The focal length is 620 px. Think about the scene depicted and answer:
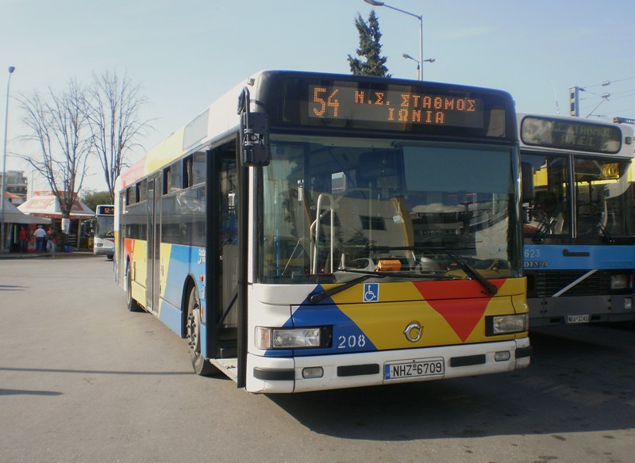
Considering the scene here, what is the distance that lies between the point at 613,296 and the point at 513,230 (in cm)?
343

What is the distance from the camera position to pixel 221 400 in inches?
251

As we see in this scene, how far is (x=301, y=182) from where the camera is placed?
505cm

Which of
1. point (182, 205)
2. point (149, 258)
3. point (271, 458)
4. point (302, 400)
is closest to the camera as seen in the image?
point (271, 458)

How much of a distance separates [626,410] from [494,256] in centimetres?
203

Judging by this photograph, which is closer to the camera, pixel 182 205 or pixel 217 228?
pixel 217 228

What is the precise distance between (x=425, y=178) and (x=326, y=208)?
968mm

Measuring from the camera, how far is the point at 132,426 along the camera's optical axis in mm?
5555

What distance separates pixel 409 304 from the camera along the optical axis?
5.24 metres

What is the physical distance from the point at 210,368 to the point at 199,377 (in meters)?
0.25

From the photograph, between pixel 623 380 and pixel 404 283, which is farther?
pixel 623 380

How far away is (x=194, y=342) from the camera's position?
7.25m

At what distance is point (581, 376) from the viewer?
7367mm

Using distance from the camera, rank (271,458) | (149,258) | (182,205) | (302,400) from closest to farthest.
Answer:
(271,458) → (302,400) → (182,205) → (149,258)

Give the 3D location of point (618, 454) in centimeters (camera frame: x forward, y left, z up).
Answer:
(470, -229, -170)

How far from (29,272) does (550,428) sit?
936 inches

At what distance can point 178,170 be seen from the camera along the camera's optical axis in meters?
8.06

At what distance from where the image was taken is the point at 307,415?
19.0ft

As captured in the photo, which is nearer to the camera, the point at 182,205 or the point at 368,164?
the point at 368,164

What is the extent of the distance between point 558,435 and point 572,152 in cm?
446

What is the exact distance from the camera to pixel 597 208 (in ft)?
27.5

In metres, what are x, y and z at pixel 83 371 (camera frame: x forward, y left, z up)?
(7.79, 2.95, -1.77)

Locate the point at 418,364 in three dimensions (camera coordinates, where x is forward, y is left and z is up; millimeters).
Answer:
(5219, -855, -1123)
